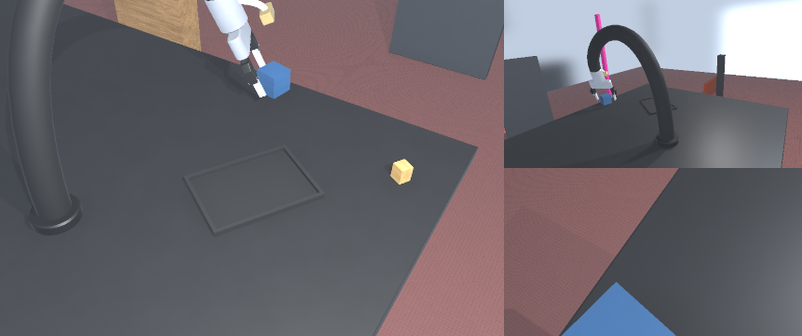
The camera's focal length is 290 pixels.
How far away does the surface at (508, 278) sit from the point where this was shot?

118 centimeters

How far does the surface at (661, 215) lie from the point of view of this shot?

22 centimeters

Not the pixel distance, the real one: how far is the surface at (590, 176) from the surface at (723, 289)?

131 centimeters

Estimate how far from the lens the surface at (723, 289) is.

19 centimeters

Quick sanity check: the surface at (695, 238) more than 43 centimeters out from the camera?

no

